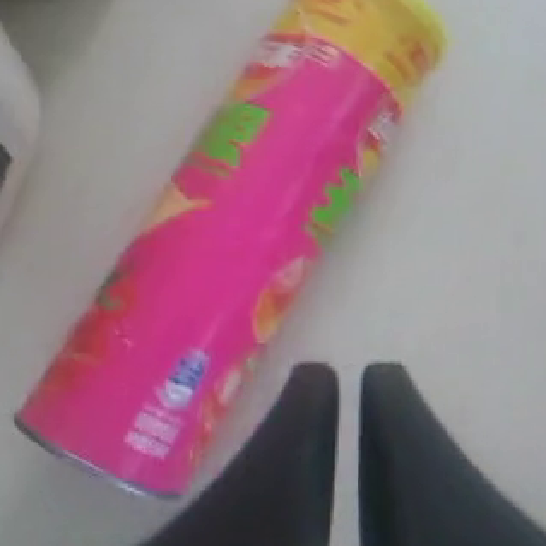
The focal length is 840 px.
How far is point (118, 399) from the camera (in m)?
0.269
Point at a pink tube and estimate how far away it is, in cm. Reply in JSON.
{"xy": [235, 242], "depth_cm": 28.3}
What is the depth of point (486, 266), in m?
0.362
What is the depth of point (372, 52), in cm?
30.0
